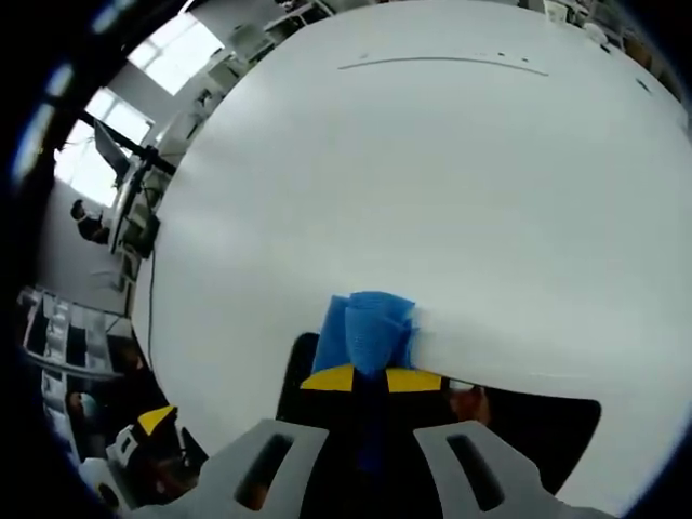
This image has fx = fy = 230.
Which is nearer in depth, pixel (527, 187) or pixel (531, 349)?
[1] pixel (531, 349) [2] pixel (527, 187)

[1] pixel (531, 349)

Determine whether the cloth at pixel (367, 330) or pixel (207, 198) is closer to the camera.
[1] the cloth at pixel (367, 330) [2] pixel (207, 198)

[1] the cloth at pixel (367, 330)

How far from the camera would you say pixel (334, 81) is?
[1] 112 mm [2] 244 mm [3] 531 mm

[2] 244 mm

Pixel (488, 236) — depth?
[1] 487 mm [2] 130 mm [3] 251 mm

[2] 130 mm

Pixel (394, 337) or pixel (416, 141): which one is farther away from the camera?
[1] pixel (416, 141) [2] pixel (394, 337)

[1] pixel (416, 141)

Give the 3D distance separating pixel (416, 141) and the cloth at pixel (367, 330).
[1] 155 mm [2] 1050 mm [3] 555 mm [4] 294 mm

[1] 155 mm

